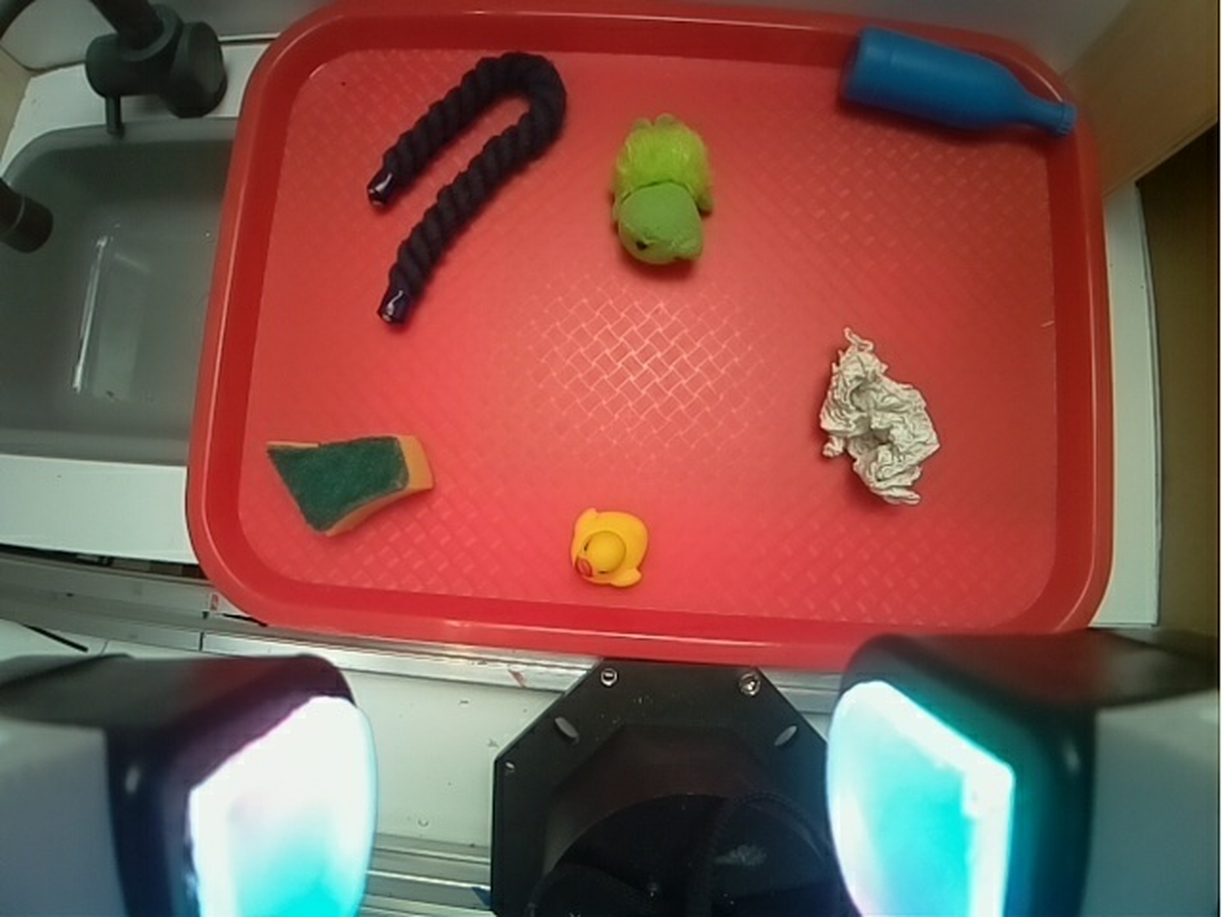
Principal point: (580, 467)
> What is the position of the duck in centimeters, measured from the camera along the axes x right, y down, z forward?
(1.1, 3.2, 26.1)
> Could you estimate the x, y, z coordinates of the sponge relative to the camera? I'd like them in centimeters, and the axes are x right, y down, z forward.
(-9.8, 0.5, 26.2)
